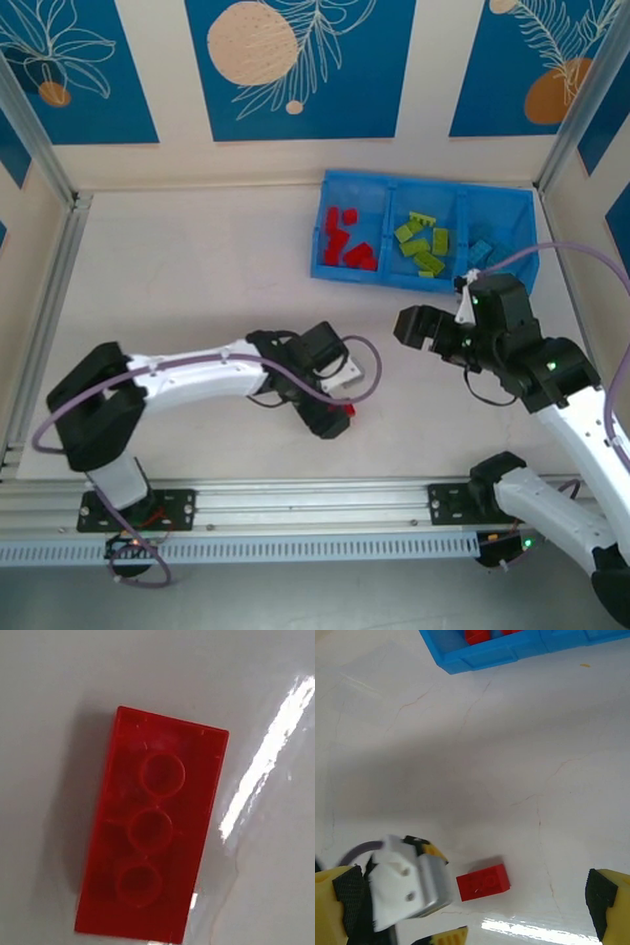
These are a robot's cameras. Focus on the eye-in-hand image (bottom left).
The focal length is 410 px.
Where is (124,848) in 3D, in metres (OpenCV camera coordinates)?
(-0.009, 0.017, 0.116)

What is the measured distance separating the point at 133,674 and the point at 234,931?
95 millimetres

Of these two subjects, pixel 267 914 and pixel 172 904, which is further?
pixel 267 914

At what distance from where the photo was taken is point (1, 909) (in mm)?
131

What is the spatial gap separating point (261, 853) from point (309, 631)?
7.7cm

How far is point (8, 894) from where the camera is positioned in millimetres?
131

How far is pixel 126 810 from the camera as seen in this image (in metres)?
0.115

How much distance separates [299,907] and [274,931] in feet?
0.042

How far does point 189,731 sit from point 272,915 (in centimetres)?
7.8

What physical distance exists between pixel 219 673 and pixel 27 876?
0.297 ft

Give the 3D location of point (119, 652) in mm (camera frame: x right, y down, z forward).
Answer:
(-12, -42, 130)

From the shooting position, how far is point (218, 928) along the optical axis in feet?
0.478

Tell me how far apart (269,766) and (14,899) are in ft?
0.313

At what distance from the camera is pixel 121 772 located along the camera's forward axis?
0.114 m

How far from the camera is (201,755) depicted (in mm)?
116

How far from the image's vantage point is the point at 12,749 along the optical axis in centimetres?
12.7

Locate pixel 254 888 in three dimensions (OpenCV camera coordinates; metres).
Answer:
(0.035, 0.036, 0.146)

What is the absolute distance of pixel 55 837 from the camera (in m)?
0.132

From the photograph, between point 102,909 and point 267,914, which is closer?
point 102,909

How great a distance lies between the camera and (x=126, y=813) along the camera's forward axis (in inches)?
4.55
